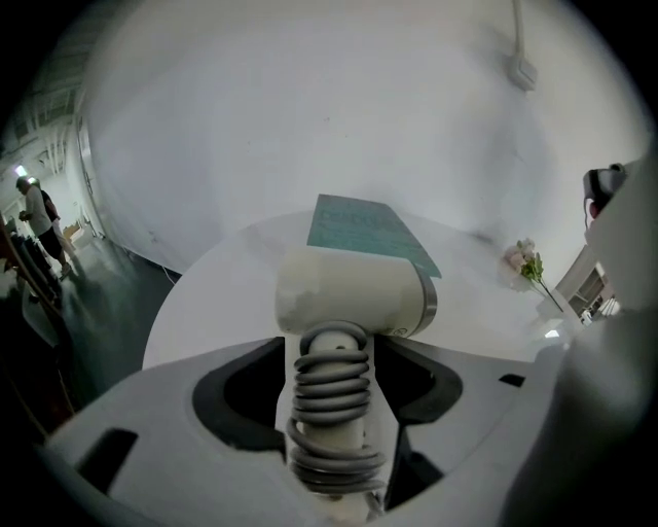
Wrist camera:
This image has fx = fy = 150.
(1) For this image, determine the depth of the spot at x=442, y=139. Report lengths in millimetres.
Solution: 293mm
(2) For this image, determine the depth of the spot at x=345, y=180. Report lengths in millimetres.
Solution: 420mm
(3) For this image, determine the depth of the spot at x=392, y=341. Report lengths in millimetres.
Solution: 88mm
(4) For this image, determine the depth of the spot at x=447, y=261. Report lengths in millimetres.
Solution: 278mm
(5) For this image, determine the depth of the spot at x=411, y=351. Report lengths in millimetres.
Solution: 71mm
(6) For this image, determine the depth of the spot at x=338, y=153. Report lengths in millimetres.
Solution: 379mm
